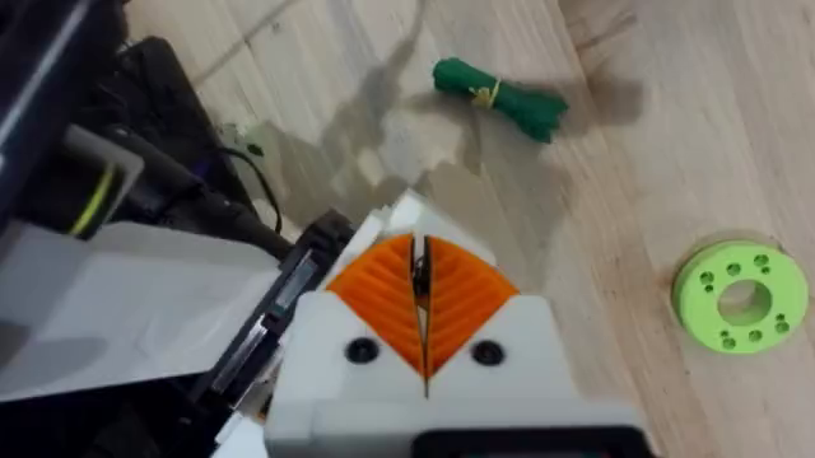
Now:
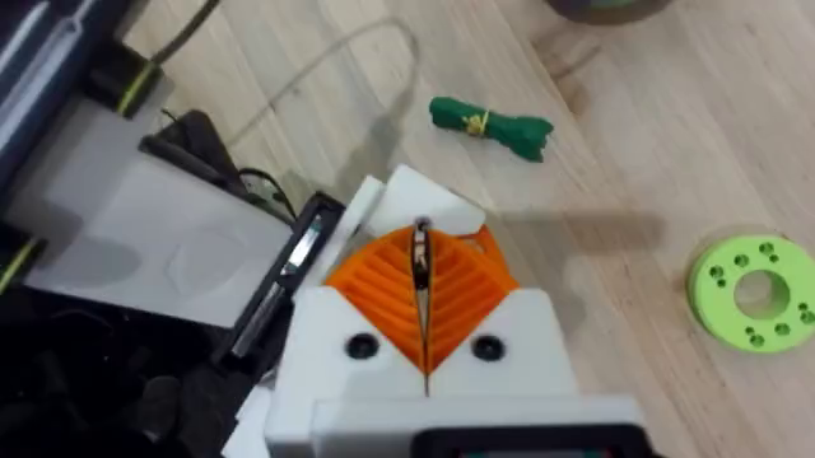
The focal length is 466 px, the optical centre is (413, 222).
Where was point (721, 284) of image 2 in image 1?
[708, 289]
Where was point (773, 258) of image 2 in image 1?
[765, 270]
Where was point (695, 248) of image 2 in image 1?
[691, 247]
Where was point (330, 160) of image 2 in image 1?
[315, 115]
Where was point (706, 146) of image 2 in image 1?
[725, 144]
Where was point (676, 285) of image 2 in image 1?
[663, 280]
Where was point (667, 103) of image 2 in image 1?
[695, 91]
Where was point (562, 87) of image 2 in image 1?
[584, 59]
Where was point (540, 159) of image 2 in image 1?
[548, 140]
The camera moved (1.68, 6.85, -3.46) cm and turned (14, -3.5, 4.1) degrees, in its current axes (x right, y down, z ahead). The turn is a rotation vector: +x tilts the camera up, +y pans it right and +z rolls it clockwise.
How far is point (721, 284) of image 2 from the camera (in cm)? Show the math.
Match in image 1: (708, 289)
Lens distortion: small
Corrected for the turn = (708, 289) rotated by (-14, 3.5, -4.1) degrees = (780, 392)
Parallax in y = 392 - 284 = 108 px
Pixels from centre = 392 - 222 = 170 px
Depth = (focal length * move down - pixels from centre * move ahead) / parallax = (466 * 6.85 - 170 * (-3.46)) / 108 = (3192.1 - (-588.2)) / 108 = 3780.3 / 108 = 35.0 cm
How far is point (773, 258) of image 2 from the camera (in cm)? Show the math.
Match in image 1: (765, 270)
Lens distortion: small
Corrected for the turn = (765, 270) rotated by (-14, 3.5, -4.1) degrees = (839, 366)
Parallax in y = 366 - 258 = 108 px
Pixels from centre = 366 - 222 = 144 px
Depth = (focal length * move down - pixels from centre * move ahead) / parallax = (466 * 6.85 - 144 * (-3.46)) / 108 = (3192.1 - (-498.24)) / 108 = 3690.34 / 108 = 34.2 cm
